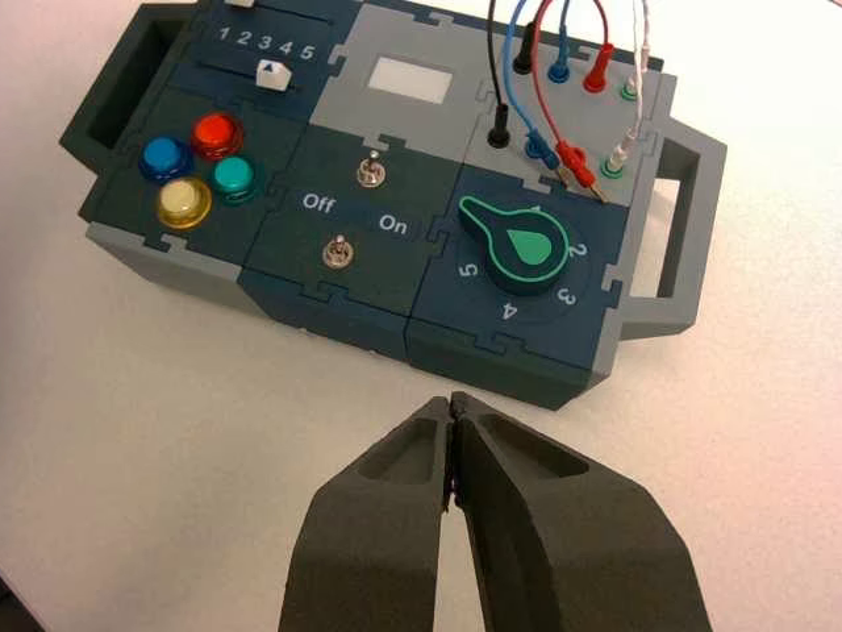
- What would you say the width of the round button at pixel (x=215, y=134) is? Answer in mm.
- 28 mm
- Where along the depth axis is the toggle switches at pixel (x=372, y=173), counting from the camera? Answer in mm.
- 328 mm
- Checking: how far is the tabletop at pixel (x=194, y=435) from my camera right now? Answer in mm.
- 372 mm
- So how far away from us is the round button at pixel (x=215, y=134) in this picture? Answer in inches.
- 12.9 in
